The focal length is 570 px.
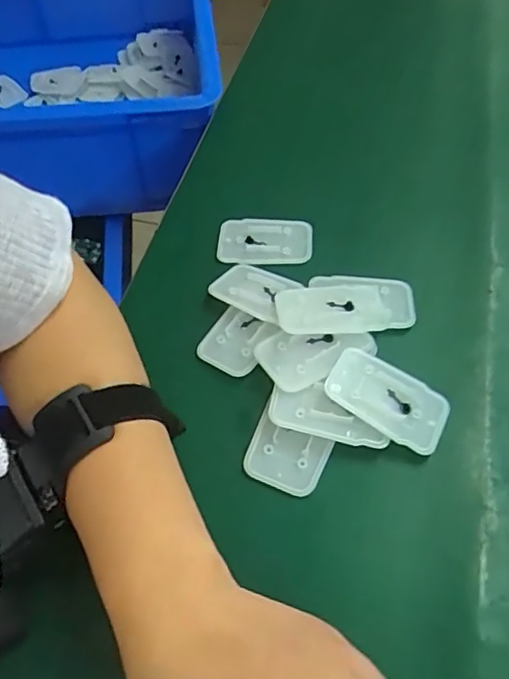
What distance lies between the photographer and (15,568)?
10.67 inches

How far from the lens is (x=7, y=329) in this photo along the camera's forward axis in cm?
27.7

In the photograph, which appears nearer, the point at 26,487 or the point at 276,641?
the point at 276,641

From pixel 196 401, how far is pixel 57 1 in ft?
2.146

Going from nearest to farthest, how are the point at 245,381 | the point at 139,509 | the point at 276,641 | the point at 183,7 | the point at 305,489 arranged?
1. the point at 276,641
2. the point at 139,509
3. the point at 305,489
4. the point at 245,381
5. the point at 183,7

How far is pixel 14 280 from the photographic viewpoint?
266 mm

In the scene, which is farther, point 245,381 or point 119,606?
point 245,381

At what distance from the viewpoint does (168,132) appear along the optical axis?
53.0 centimetres

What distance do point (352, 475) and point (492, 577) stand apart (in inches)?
3.18

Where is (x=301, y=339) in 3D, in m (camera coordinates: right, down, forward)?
(0.029, 0.000, 0.355)

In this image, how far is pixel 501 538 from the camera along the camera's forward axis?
11.69 inches

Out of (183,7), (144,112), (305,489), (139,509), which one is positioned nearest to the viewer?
(139,509)

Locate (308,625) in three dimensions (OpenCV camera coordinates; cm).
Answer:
(2.3, 12.0, 24.7)

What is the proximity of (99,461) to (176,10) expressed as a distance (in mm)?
653

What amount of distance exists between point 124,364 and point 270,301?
0.108 m

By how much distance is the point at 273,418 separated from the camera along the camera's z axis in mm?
331

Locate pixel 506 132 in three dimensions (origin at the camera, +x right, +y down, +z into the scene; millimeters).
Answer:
(211, -174, 472)

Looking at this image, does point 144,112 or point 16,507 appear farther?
point 144,112

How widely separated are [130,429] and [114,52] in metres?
0.644

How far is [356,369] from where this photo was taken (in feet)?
1.123

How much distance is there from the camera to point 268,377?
346 mm

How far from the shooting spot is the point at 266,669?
0.724 feet

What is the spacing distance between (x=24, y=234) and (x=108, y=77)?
21.09 inches
